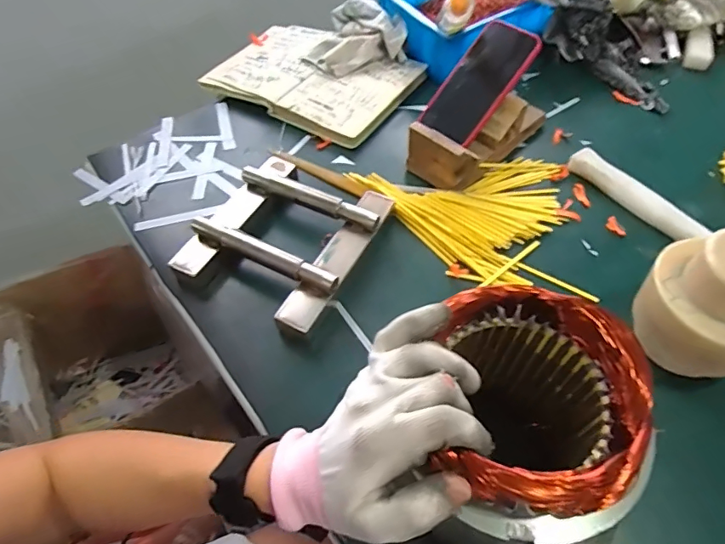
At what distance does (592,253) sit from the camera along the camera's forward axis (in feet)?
1.773

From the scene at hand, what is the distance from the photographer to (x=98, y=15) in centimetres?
129.9

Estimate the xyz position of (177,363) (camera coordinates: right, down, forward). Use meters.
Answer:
(-0.413, 0.204, 1.078)

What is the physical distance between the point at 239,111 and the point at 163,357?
643mm

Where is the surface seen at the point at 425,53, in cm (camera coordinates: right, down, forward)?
(9.3, -32.2, 71.0)

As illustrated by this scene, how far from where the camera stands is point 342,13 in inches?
29.18

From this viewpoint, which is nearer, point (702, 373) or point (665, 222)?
point (702, 373)

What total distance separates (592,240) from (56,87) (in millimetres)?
1502

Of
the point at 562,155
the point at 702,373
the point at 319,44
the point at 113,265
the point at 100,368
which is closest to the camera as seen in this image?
the point at 702,373

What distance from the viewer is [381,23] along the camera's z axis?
710 millimetres

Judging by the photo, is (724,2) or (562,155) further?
(724,2)

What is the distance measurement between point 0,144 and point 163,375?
101.8 centimetres

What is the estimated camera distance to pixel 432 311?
0.280 m

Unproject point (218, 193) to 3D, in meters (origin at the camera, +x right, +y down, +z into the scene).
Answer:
(-0.177, -0.097, 0.594)

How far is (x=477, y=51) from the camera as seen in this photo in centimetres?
62.7

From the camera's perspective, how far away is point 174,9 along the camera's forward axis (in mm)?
1382

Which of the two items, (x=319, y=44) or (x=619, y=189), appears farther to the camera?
(x=319, y=44)

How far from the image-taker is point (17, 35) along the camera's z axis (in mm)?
1257

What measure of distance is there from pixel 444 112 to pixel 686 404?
42.4cm

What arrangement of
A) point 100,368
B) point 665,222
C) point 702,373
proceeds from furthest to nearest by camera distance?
point 100,368 > point 665,222 > point 702,373

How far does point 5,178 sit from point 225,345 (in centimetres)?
156.3

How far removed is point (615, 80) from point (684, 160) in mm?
161

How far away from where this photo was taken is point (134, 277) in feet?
3.121
